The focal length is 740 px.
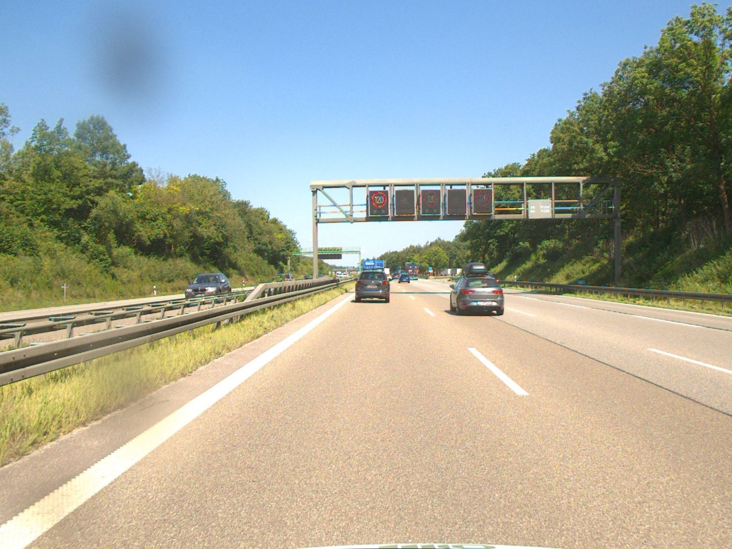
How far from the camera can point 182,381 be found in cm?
1038

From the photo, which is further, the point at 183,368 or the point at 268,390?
the point at 183,368

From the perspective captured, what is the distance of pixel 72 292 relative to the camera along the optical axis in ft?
205

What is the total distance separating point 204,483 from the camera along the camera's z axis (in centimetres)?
547

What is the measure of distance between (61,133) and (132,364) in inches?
2813

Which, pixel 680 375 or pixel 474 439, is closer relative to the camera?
pixel 474 439

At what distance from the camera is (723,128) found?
46.2 m

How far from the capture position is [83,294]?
6446 centimetres

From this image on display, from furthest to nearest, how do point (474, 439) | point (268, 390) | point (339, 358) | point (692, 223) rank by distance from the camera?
point (692, 223), point (339, 358), point (268, 390), point (474, 439)

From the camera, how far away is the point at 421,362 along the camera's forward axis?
12.7 metres

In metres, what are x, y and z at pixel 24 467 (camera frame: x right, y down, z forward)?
(-2.61, 1.41, 5.78)

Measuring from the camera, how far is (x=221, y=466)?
5847 mm

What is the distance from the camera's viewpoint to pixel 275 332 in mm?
18730

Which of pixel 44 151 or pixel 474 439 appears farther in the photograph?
pixel 44 151

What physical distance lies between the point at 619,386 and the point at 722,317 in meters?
17.7

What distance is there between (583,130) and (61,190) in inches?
2015

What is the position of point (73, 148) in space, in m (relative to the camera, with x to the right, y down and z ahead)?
(-28.95, -11.96, 74.42)

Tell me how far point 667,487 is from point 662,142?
159ft

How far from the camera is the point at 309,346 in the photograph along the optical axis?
602 inches

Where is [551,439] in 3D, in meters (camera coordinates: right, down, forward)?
(1.72, 1.46, 6.78)

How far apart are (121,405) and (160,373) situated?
1898mm

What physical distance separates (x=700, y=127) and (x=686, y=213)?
300 inches

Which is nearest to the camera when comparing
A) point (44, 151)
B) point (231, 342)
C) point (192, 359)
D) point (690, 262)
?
point (192, 359)
